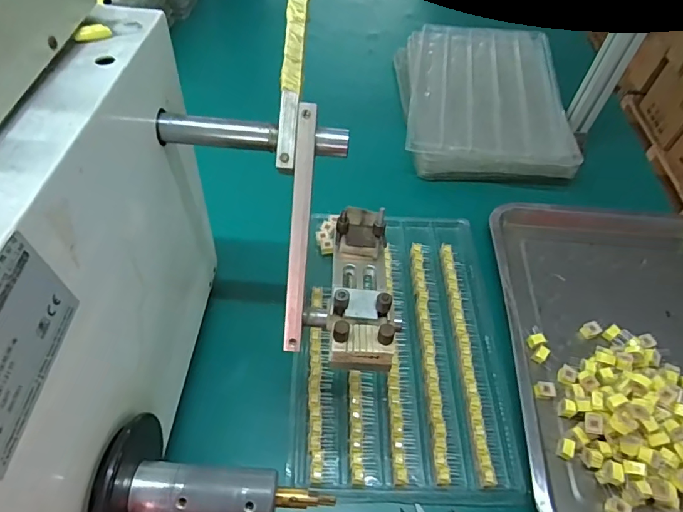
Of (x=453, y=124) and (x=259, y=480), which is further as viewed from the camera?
(x=453, y=124)

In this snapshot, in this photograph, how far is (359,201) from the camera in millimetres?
817

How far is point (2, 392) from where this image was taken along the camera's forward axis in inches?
6.89

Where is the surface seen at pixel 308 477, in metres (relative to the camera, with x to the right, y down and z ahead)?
(-0.028, 0.186, 0.380)

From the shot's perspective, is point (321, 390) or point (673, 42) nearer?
point (321, 390)

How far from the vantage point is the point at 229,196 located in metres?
0.689

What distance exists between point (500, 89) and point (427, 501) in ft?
1.815

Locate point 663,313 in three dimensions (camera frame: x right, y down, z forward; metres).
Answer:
(0.354, 0.064, 0.497)

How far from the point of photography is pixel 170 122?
0.991 feet

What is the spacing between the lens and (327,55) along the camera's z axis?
2.697ft

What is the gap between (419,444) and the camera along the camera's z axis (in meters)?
0.411

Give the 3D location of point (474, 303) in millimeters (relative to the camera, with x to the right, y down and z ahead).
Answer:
(147, 53, 503)

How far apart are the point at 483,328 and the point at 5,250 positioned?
423 millimetres

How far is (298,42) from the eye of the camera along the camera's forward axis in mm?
303

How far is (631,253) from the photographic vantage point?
54.5 cm

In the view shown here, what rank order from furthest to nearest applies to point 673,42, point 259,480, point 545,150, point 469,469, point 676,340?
point 673,42, point 545,150, point 676,340, point 469,469, point 259,480

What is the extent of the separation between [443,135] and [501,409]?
34.6 cm

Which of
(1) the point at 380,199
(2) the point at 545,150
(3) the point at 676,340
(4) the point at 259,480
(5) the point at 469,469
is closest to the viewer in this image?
(4) the point at 259,480

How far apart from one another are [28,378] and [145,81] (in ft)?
0.608

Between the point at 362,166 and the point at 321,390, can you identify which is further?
the point at 362,166

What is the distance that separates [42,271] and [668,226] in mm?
632

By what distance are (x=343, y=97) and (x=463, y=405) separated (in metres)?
0.589

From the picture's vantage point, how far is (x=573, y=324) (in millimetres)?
486
